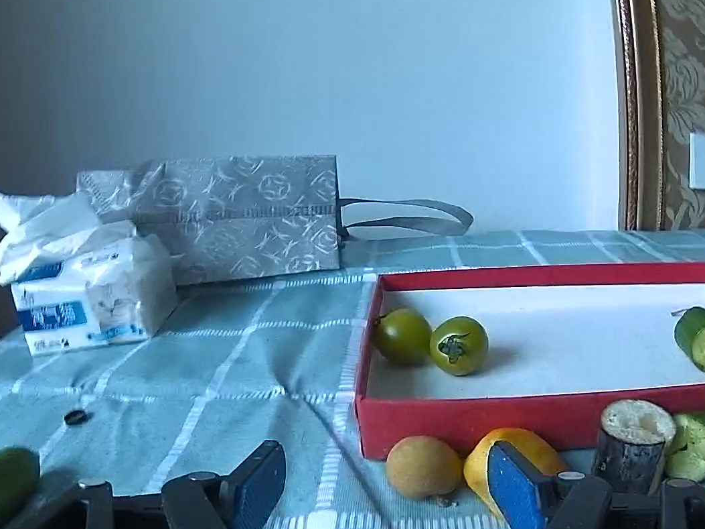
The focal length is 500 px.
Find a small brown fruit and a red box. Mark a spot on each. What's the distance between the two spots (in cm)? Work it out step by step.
Small brown fruit: pixel (424, 466), depth ≈ 19.7 cm
Red box: pixel (580, 339), depth ≈ 32.7 cm
Difference across the image ≈ 12.7 cm
Depth difference = 32.7 - 19.7 = 13.0 cm
Total distance = √(difference across the image² + depth difference²) = √(12.7² + 13.0²) = 18.2 cm
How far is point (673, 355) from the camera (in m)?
0.296
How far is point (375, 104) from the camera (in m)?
0.709
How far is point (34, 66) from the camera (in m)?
0.652
